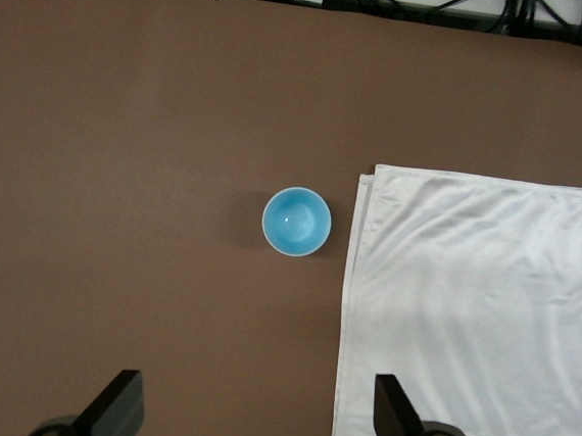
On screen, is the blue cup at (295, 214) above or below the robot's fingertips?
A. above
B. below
A
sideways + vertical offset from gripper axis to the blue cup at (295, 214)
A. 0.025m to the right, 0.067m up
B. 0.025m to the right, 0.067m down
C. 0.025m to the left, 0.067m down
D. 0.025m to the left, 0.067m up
A
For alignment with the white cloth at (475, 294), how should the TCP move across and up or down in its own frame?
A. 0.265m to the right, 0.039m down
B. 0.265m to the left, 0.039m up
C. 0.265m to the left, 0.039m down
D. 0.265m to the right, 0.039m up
A
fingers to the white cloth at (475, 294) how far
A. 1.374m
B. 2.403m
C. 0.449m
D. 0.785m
C
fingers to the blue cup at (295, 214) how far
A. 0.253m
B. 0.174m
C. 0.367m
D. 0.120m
C
